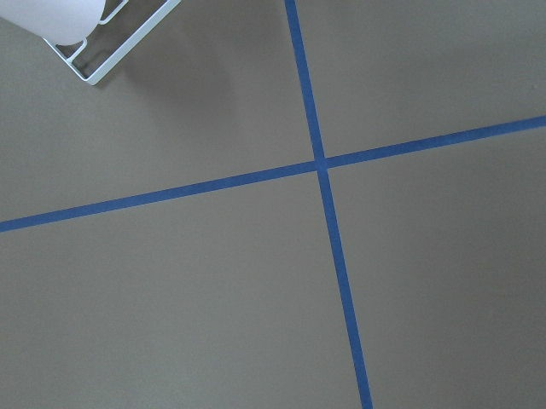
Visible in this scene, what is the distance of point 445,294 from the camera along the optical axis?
1.179ft

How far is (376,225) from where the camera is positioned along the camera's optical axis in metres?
0.362

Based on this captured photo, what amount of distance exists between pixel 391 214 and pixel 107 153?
27.1cm

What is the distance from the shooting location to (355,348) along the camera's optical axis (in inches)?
14.35

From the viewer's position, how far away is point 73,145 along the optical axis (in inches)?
14.92

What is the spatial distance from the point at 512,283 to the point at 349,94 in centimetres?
22.5

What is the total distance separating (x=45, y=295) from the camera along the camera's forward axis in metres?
0.382

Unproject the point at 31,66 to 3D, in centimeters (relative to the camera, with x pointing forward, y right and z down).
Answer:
(38.1, -23.4, -13.5)

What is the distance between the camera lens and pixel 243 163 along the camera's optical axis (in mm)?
369

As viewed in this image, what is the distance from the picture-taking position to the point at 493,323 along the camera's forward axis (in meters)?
0.357

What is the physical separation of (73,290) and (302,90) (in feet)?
0.946

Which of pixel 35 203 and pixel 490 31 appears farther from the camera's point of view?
pixel 35 203

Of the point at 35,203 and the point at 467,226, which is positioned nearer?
the point at 467,226

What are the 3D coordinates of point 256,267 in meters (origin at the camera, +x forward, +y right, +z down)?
(0.369, -0.016, 0.057)

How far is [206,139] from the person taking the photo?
1.217 ft

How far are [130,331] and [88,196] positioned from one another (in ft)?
0.445

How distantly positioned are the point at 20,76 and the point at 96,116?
0.283ft

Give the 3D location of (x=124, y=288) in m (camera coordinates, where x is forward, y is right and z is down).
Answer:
(0.377, -0.142, 0.078)

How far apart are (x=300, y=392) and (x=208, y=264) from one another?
0.146 m

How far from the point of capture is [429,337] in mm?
360
